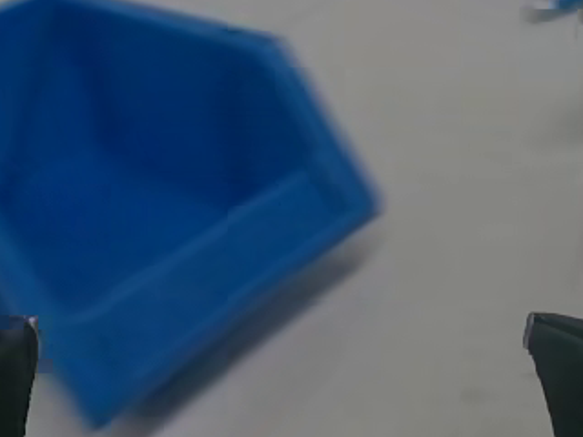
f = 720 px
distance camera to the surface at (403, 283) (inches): 9.8
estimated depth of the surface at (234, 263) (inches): 8.1
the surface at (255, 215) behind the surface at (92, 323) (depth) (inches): 1.4
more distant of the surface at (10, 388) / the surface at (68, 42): surface at (68, 42)
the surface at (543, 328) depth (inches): 4.0
